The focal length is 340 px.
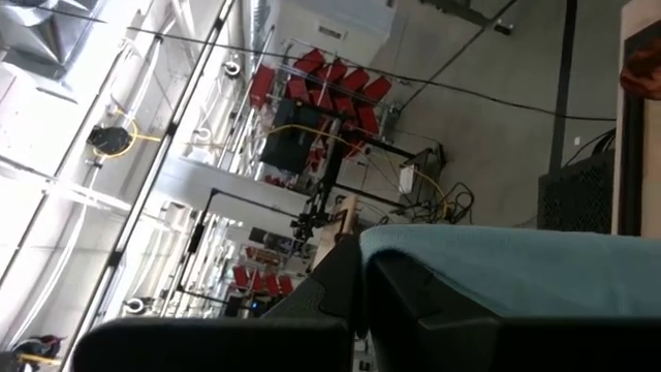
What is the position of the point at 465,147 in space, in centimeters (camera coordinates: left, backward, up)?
(-105.3, -266.0, 33.8)

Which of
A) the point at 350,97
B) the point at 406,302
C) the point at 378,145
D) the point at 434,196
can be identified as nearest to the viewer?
the point at 406,302

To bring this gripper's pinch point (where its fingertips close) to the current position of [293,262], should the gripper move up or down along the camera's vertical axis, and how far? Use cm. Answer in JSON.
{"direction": "down", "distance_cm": 78.5}

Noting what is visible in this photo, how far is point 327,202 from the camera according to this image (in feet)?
9.55

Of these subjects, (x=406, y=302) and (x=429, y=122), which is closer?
(x=406, y=302)

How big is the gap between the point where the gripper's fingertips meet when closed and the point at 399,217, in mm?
3072

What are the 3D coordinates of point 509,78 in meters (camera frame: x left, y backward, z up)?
(-1.268, -2.383, 0.802)

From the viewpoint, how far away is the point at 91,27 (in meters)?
2.21

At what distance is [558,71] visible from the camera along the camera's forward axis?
6.371 ft

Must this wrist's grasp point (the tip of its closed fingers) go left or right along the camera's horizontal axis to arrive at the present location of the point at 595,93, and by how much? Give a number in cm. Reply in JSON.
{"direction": "right", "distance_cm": 129.2}

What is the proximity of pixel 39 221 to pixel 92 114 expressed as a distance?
42.47 inches

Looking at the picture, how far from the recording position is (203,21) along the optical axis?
3.79m

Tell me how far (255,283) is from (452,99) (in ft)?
9.16

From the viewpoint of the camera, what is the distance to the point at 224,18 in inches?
145.19

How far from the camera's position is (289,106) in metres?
2.78

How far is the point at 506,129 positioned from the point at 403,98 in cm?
239.5

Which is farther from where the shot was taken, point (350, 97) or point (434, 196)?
point (350, 97)

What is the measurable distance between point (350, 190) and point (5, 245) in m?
2.88

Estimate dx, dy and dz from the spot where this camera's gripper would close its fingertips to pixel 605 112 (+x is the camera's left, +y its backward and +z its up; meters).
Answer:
(-1.272, -1.444, 0.383)

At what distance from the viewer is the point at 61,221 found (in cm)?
329.1

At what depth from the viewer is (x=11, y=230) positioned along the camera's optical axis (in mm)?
2729

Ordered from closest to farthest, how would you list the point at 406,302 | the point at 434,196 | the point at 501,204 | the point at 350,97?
the point at 406,302 → the point at 501,204 → the point at 434,196 → the point at 350,97

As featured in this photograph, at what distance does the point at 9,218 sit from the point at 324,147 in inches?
102.80

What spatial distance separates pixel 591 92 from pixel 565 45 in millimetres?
471

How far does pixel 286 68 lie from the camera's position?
12.980 ft

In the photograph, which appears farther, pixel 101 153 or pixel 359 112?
pixel 359 112

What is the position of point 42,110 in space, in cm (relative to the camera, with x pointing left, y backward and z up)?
(225.1, -256.1, 61.7)
